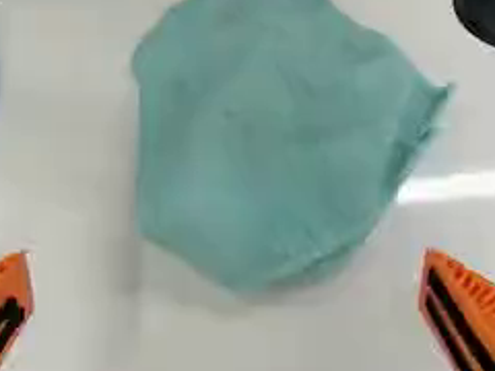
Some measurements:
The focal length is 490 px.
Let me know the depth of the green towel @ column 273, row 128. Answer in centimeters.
Seen from the camera, the green towel @ column 273, row 128 lies at a depth of 30.1 centimeters.
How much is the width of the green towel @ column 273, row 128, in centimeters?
In reality, the green towel @ column 273, row 128 is 20.9 centimeters wide.
